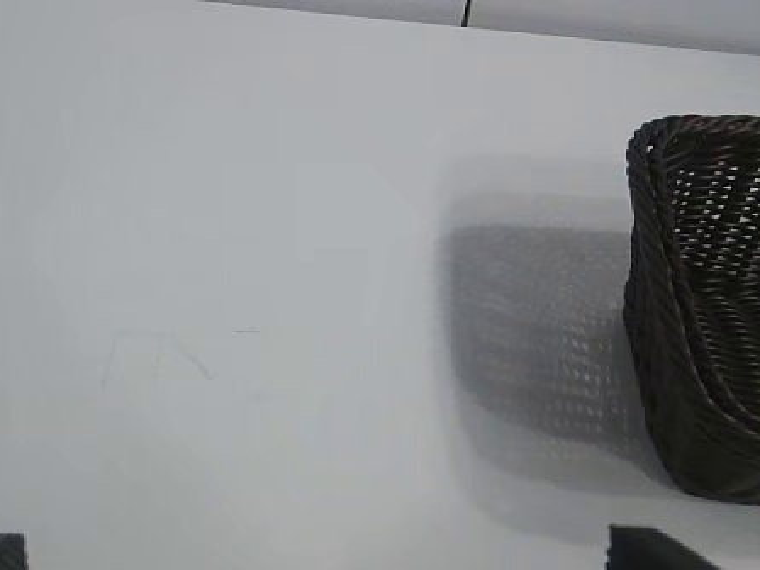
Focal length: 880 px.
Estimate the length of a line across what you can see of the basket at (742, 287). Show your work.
Actual size ≈ 18.8 cm
Edge pixels: (740, 117), (740, 501)
Apparent size = 501 - 117 = 384 px
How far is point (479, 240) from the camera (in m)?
0.52
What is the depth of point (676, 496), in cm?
41.7
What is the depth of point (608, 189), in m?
0.56
